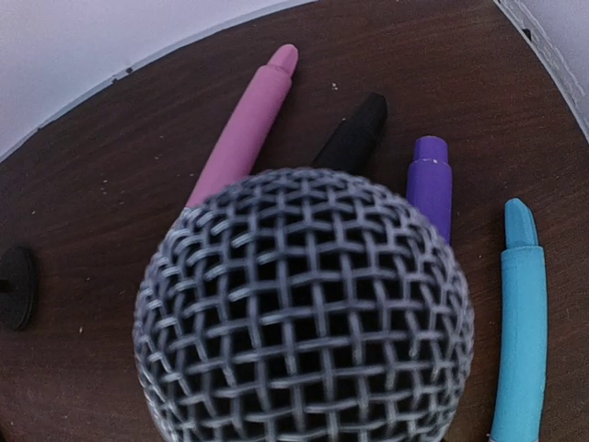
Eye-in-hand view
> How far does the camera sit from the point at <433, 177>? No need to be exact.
Around 19 centimetres.
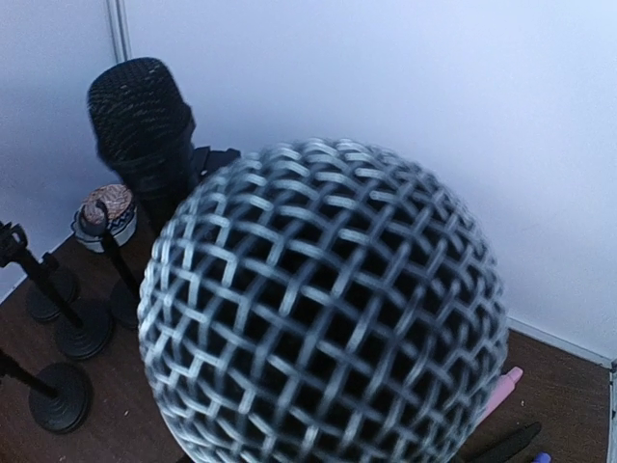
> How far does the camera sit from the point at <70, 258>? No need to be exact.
Around 52 centimetres.
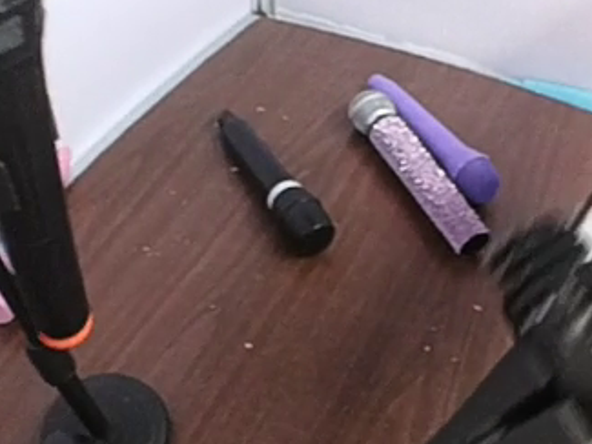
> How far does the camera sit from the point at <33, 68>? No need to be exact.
Around 20 centimetres.
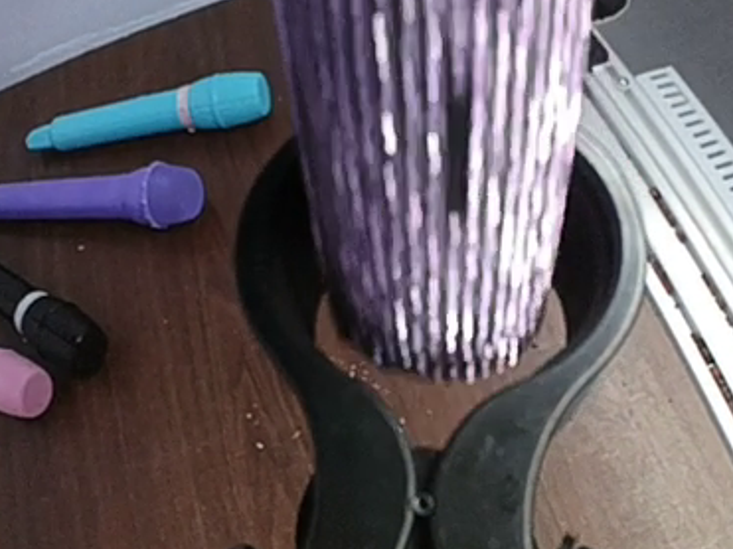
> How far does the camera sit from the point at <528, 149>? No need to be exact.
Around 8 centimetres.
